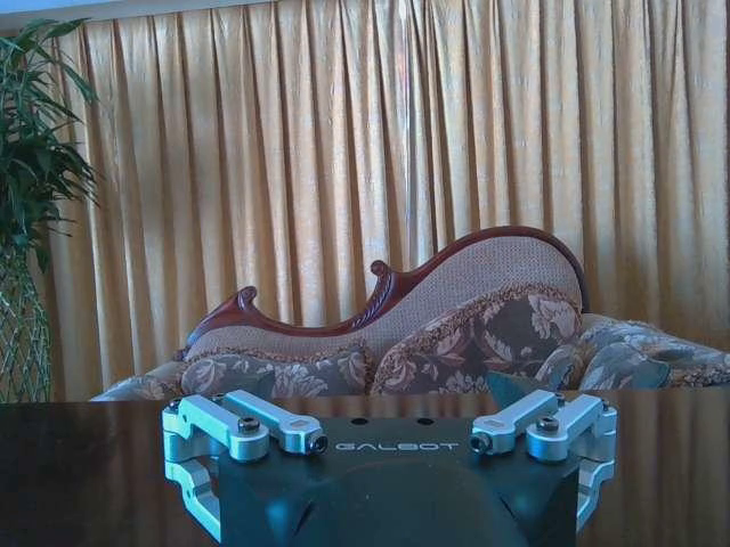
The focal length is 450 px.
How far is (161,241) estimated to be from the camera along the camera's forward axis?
2.469 metres

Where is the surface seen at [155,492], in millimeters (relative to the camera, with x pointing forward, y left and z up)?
(419, 194, -206)

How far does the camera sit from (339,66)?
7.609 feet

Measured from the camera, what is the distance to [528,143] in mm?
2283

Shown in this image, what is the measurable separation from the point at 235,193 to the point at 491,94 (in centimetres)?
143.8

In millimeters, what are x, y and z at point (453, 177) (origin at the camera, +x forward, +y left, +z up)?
(2325, -486, 516)

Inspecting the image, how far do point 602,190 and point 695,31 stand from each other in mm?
880

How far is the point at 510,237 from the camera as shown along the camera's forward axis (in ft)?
5.775

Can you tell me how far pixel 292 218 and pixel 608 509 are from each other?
85.28 inches

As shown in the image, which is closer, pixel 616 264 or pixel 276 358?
pixel 276 358

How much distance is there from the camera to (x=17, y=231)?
1.816 m

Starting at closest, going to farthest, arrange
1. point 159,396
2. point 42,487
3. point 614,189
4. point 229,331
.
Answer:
point 42,487
point 159,396
point 229,331
point 614,189

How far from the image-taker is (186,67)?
2.391 meters

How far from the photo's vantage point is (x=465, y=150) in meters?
2.312

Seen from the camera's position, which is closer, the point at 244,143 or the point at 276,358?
the point at 276,358

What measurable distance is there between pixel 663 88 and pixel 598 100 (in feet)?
1.047

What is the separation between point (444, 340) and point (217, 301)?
4.659ft

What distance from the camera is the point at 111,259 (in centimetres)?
249.3

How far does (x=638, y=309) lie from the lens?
7.354ft

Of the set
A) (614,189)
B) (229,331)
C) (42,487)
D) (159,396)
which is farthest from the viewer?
(614,189)

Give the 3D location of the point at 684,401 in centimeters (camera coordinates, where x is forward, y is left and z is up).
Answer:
(56.2, -41.2, -16.0)

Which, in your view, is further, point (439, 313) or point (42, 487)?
point (439, 313)

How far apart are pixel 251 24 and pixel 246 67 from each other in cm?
22.7
